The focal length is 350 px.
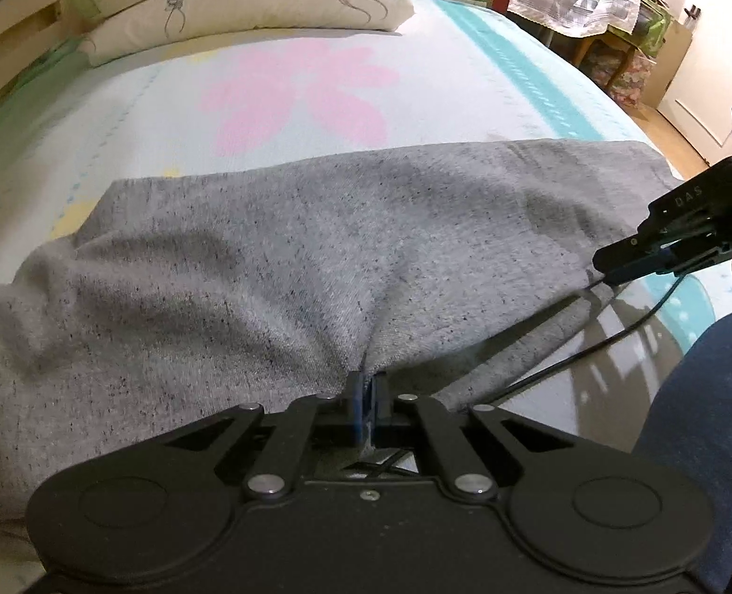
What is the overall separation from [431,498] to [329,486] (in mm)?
20

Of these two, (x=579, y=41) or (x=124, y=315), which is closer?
(x=124, y=315)

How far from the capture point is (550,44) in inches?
52.72

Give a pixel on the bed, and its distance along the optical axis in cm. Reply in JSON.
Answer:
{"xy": [179, 118], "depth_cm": 30.7}

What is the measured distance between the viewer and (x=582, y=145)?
0.345 meters

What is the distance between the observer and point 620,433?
0.187 meters

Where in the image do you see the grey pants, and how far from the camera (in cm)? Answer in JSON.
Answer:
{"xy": [283, 255], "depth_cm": 20.5}

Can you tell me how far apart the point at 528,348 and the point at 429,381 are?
0.232 ft

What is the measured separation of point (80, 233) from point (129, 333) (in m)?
0.115

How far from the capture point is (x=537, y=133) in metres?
0.356

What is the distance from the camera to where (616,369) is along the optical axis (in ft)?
0.698

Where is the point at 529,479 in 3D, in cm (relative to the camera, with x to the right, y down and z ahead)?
(3.2, 3.6, 5.9)

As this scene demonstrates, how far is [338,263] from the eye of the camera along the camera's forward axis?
0.208m

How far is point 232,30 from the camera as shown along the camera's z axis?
46.8 cm

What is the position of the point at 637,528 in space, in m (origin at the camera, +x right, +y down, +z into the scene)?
(0.048, 0.040, 0.040)

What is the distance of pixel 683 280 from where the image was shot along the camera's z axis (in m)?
0.278

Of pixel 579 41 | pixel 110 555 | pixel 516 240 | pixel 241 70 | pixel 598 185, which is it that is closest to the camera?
pixel 110 555

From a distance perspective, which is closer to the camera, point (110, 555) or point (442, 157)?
point (110, 555)

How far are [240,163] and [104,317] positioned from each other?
0.527 feet
